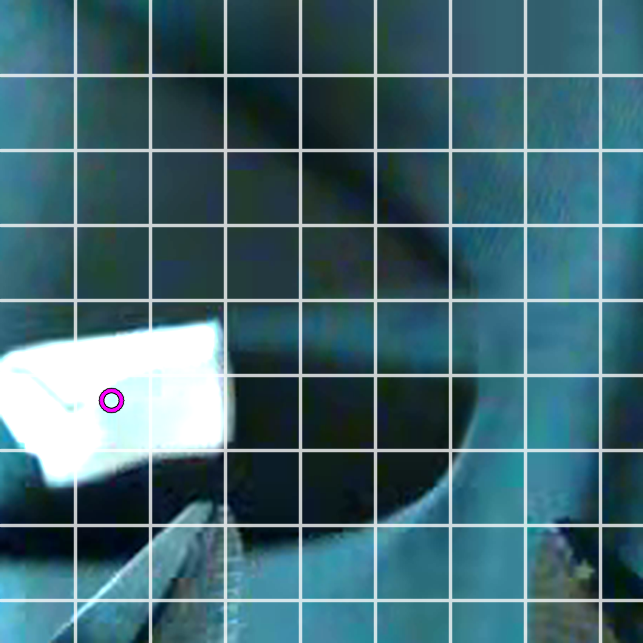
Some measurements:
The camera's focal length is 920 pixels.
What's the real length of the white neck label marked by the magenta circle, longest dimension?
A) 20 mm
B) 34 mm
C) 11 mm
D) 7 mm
B)
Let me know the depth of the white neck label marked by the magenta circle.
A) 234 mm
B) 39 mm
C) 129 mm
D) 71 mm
C)
